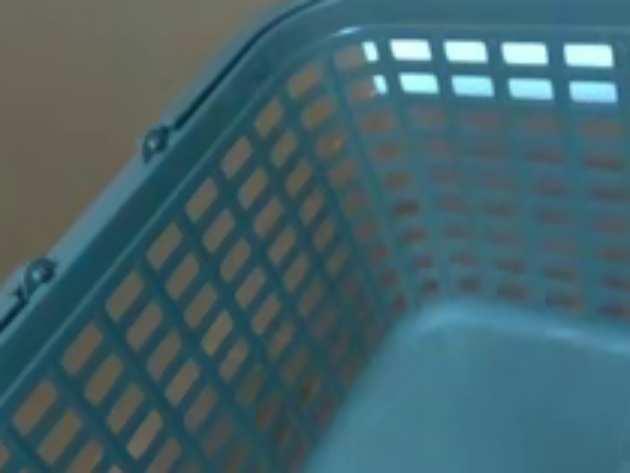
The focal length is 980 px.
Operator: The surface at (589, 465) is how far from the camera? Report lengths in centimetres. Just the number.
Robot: 59.3
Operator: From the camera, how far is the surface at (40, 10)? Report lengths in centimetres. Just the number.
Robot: 60.8
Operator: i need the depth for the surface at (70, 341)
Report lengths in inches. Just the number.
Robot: 17.7
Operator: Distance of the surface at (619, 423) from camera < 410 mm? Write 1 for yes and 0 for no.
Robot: 0
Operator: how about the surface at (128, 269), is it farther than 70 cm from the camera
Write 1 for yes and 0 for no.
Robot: 0
